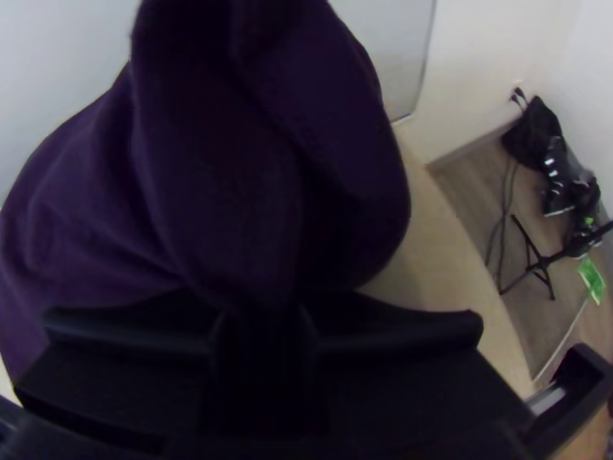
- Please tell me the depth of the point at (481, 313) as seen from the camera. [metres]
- ~0.133 m
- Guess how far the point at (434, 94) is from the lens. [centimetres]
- ~59.8 cm
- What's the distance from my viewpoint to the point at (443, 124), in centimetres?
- ~75.7 cm
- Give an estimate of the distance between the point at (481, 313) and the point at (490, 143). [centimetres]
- ~127.1 cm
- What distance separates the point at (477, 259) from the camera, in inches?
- ~5.7 in
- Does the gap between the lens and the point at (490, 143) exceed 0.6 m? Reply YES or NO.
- YES
